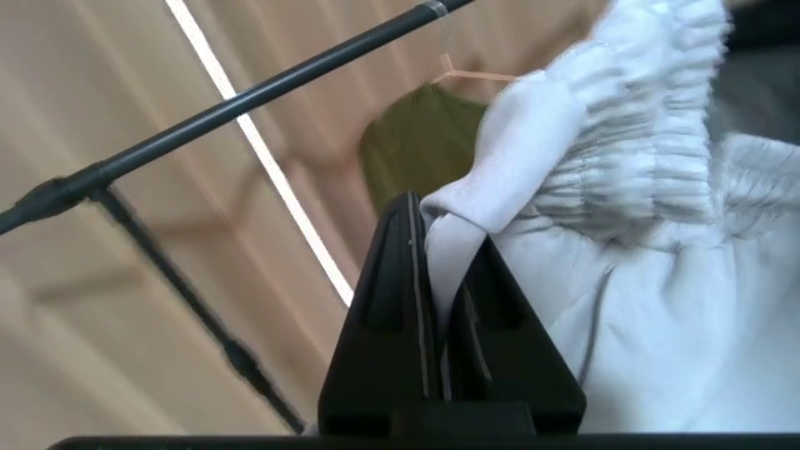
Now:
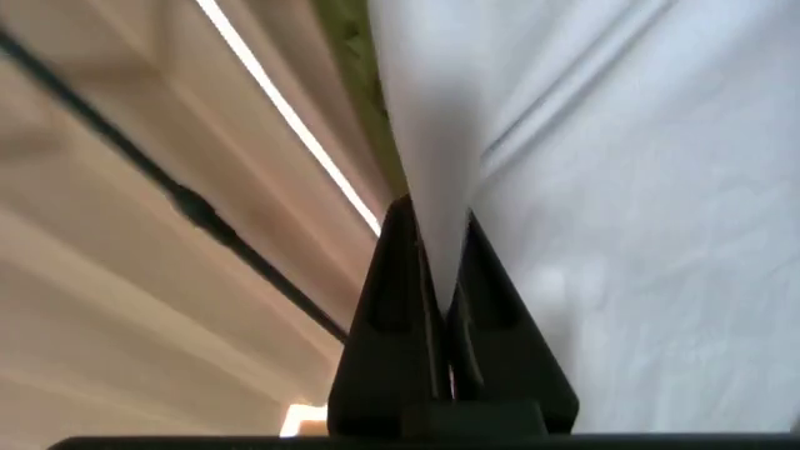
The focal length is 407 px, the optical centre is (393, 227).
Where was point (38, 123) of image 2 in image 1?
[124, 263]
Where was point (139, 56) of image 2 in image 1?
[218, 216]
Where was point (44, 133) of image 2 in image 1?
[127, 271]
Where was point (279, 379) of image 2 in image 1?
out of view
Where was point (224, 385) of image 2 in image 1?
out of view
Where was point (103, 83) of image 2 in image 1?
[184, 234]
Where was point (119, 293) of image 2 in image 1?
[147, 416]
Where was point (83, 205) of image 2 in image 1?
[139, 332]
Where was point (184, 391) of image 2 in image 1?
out of view
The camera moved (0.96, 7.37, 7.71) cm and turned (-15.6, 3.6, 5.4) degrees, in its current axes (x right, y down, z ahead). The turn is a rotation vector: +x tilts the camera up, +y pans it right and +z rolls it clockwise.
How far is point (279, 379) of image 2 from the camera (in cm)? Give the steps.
Match in image 1: out of view, so can't triangulate
Depth by eye ≈ 110.1 cm
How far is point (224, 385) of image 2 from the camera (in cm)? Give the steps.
Match in image 1: out of view, so can't triangulate
Depth by eye ≈ 102.3 cm
